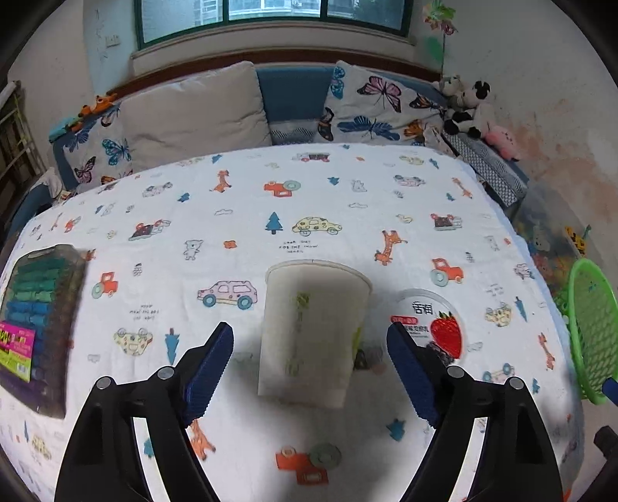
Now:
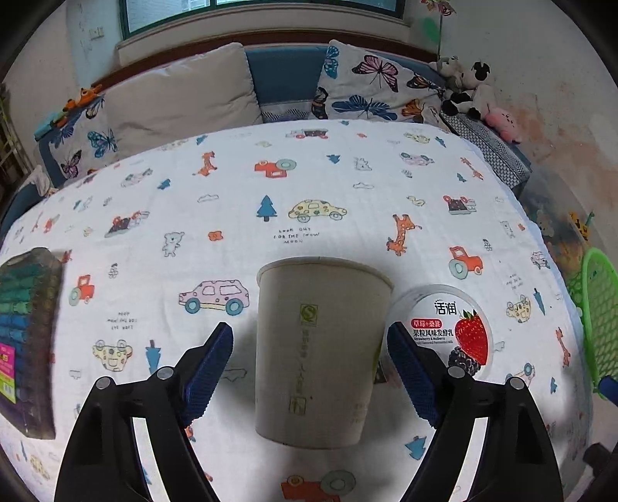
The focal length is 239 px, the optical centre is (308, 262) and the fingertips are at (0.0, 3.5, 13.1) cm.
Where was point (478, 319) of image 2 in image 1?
[453, 320]
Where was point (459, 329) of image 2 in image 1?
[434, 326]
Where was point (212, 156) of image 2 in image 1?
[226, 175]
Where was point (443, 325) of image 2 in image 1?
[419, 322]
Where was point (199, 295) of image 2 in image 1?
[215, 292]
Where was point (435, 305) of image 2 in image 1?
[413, 306]
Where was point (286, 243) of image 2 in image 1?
[290, 252]
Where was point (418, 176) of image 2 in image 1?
[409, 196]
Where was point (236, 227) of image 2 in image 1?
[248, 238]
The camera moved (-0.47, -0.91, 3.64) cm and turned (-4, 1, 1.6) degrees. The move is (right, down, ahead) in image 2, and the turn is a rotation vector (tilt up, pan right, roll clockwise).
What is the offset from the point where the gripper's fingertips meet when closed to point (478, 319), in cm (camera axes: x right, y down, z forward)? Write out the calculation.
Same point in image 1: (453, 320)
Lens distortion: too large to triangulate
Estimated depth ≈ 14.1 cm
Right of the camera ≈ 12.7 cm
Down from the camera ≈ 4.2 cm
Offset = (right, down, depth) - fingertips = (12.7, 4.2, 14.1) - (0.0, 3.5, 13.1) = (12.7, 0.7, 1.0) cm
Between the fingers? no
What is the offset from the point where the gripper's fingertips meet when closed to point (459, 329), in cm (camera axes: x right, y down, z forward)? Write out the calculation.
Same point in image 1: (434, 326)
Lens distortion: too large to triangulate
Estimated depth ≈ 13.7 cm
Right of the camera ≈ 10.5 cm
Down from the camera ≈ 4.6 cm
Offset = (right, down, depth) - fingertips = (10.5, 4.6, 13.7) - (0.0, 3.5, 13.1) = (10.5, 1.1, 0.6) cm
Between the fingers? no
